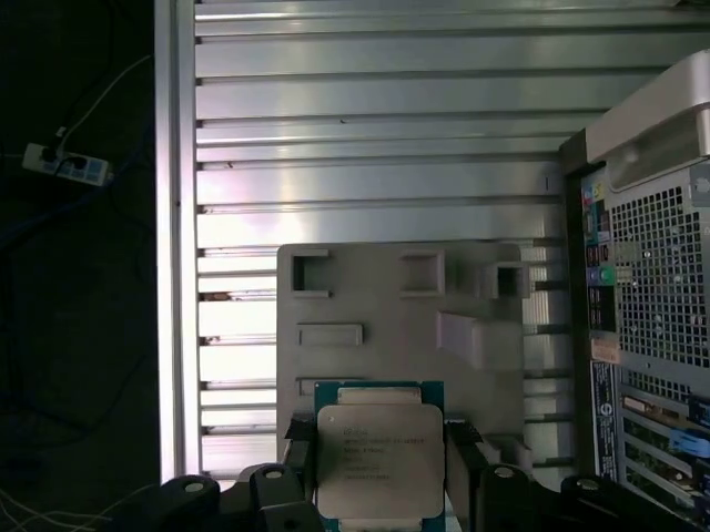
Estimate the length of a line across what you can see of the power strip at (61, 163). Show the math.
Real span ~ 24.0 cm
Endpoints: (25, 155), (110, 175)
Span in pixels = sqrt((110 - 25)**2 + (175 - 155)**2) = 87 px
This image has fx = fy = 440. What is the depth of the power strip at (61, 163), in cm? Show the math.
Depth = focal length * real span / span in pixels = 440 * 24.0 / 87 = 121.4 cm
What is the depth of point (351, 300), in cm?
38.8
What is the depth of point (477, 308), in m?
0.389
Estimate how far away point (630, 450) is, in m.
0.357
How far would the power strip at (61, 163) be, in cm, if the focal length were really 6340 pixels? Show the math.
Depth = focal length * real span / span in pixels = 6340 * 24.0 / 87 = 1749.0 cm
